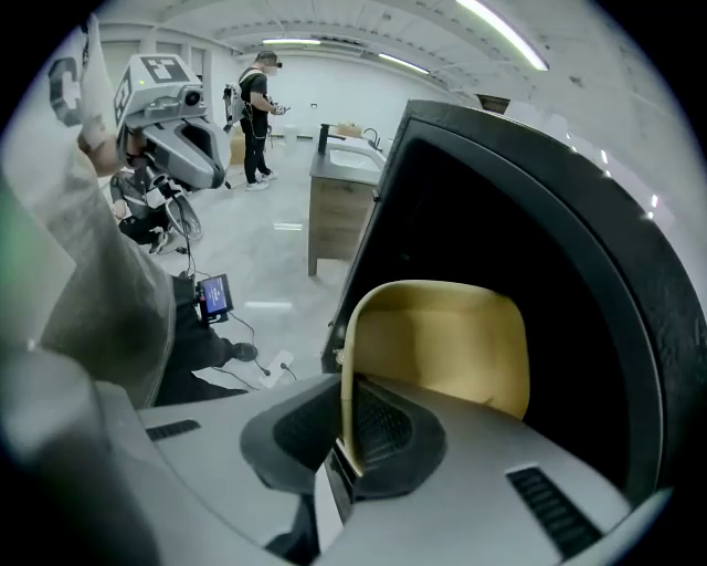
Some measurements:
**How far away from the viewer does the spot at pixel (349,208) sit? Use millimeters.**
About 855 millimeters

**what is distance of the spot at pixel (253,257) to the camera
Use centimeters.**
About 134.0 centimeters

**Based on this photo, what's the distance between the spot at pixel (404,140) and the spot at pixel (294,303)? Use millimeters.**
About 1189 millimeters

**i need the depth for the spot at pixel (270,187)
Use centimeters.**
About 201.3 centimeters

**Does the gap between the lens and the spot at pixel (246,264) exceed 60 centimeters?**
Yes

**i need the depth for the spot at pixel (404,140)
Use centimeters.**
About 12.3 centimeters

